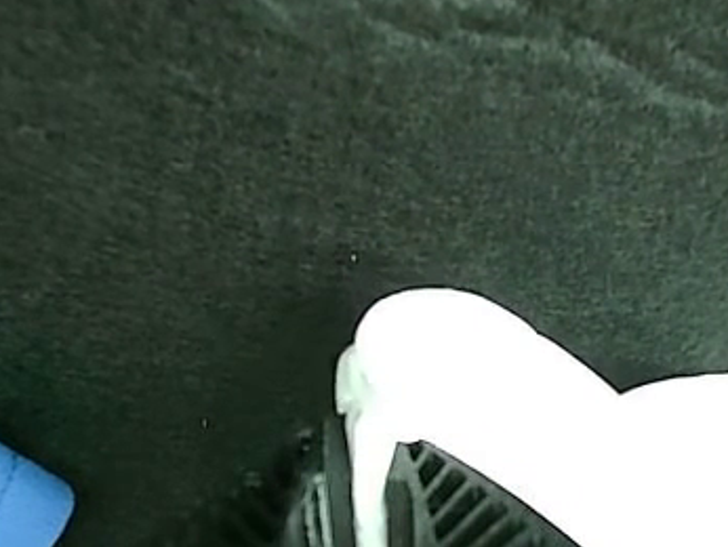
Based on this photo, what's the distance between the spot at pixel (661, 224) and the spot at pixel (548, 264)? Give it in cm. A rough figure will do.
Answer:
About 2 cm.
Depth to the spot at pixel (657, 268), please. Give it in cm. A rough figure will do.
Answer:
About 17 cm.
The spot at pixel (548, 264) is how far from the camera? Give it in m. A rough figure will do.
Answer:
About 0.17 m.
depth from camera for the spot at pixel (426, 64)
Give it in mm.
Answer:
About 145 mm.
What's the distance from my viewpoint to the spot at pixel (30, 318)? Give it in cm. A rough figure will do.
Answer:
About 18 cm.
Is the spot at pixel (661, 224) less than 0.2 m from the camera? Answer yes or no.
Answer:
Yes.
